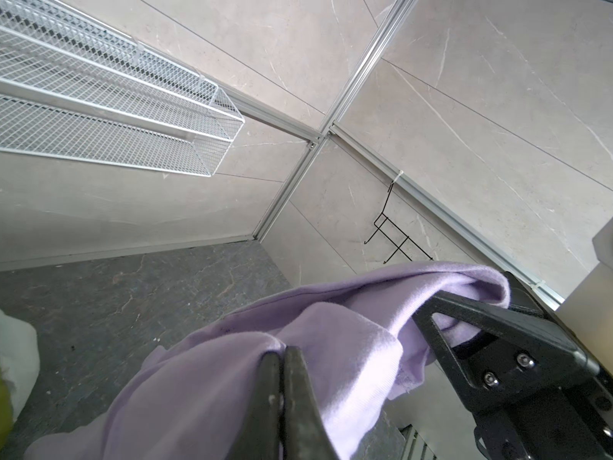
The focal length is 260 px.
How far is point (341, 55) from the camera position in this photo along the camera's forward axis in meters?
0.686

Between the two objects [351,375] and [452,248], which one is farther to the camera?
[452,248]

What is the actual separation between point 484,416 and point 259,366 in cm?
15.7

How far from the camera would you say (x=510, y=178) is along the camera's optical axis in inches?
24.71

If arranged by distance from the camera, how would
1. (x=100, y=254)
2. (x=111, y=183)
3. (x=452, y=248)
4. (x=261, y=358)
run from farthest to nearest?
(x=452, y=248)
(x=100, y=254)
(x=111, y=183)
(x=261, y=358)

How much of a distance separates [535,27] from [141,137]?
2.773ft

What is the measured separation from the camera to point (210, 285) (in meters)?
0.679

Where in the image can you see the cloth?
[334, 358]

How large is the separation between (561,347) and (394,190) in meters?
0.648

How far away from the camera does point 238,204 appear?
2.659 ft

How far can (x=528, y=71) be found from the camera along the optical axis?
1.955 ft

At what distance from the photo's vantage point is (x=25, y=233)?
1.397 feet

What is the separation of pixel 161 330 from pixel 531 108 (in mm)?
913

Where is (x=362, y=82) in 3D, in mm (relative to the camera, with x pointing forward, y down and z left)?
(779, -418, -166)

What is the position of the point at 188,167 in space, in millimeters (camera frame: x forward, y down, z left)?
(456, -109, 221)

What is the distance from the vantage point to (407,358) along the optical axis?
180 millimetres

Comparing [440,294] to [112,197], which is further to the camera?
[112,197]

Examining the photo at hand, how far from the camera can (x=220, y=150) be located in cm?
47.7
